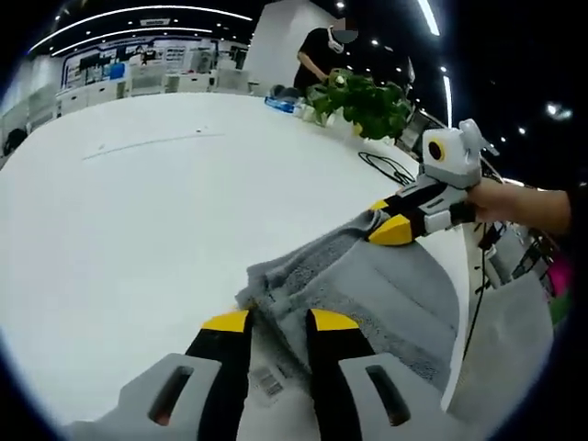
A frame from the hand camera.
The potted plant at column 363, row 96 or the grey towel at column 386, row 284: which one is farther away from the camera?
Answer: the potted plant
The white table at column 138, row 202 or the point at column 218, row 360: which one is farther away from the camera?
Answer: the white table at column 138, row 202
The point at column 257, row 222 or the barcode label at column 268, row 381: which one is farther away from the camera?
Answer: the point at column 257, row 222
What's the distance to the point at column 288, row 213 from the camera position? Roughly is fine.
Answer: roughly 0.23 m
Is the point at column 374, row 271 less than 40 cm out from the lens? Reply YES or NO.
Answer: YES
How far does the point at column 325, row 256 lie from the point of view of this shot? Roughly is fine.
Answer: roughly 0.17 m
